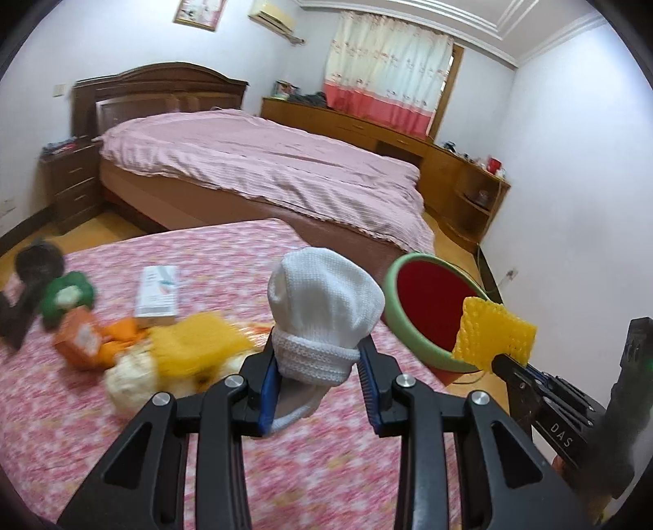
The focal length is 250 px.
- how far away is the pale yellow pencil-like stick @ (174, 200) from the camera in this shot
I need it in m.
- Not in the image.
- From where this photo was taken, how far away is the pink bed @ (261, 163), in m?
- Around 0.975 m.
